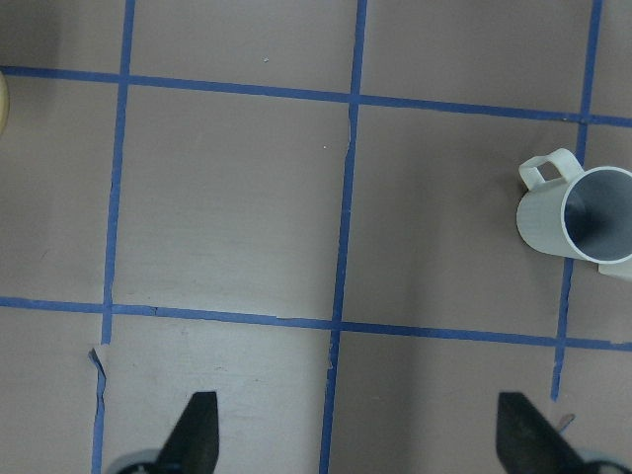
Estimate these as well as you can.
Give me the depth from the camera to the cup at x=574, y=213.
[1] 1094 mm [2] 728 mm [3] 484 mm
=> 3
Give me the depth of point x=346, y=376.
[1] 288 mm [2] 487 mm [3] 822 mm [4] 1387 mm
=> 2
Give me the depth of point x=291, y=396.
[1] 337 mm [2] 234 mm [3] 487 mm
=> 3
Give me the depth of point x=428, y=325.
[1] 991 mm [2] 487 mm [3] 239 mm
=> 2
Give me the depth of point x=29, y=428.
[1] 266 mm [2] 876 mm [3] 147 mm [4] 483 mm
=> 4
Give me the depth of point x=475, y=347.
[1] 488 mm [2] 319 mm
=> 1
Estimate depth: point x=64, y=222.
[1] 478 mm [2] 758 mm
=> 1
